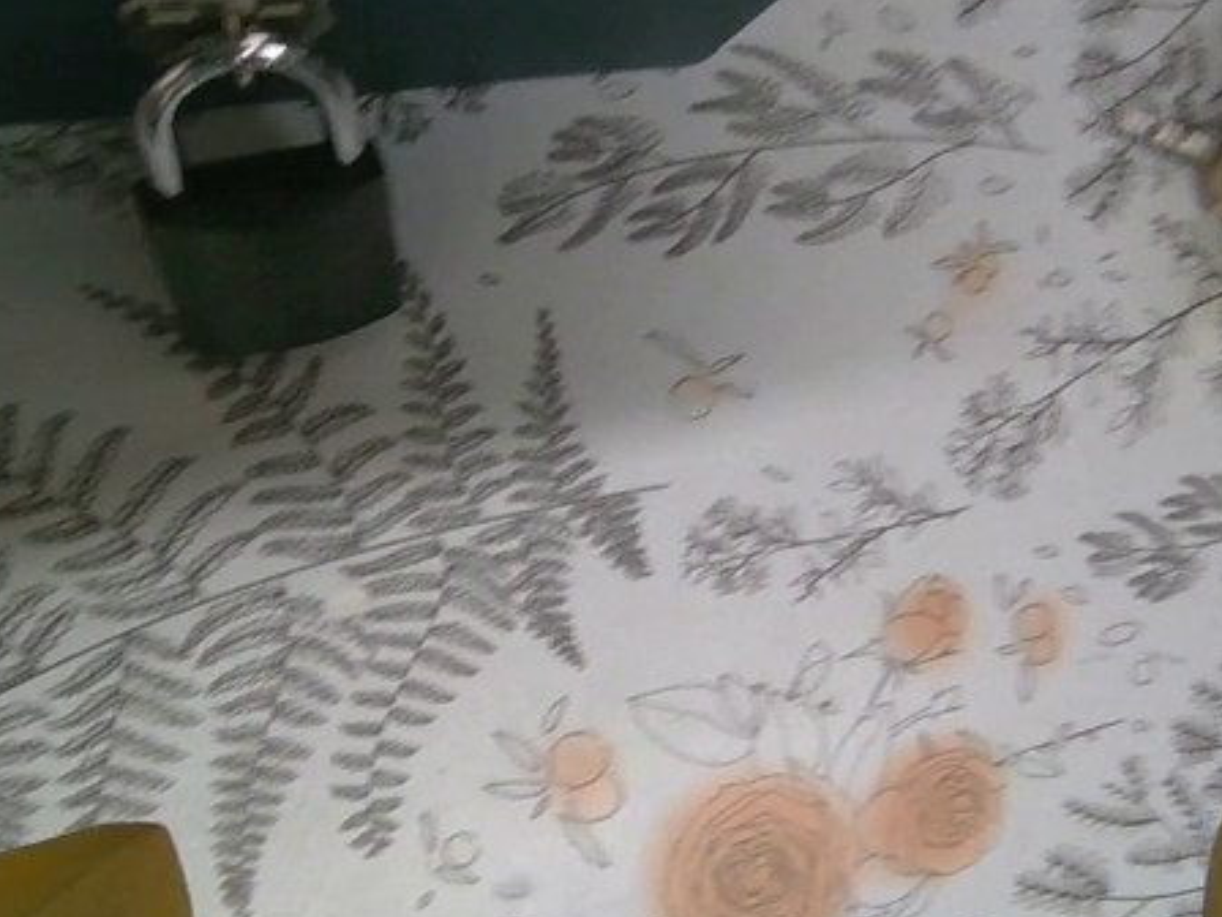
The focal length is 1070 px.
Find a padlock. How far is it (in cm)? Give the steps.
Position in the image: (271, 246)
Endpoints: (142, 166), (362, 122)
Span in pixels = √((362 − 142)² + (166 − 122)²) = 224 px
Real span ≈ 2.7 cm
Distance = focal length × real span / span in pixels = 1070 × 2.7 / 224 = 12.9 cm
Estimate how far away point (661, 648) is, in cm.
19.0
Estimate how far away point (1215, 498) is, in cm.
23.2
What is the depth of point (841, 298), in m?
0.198
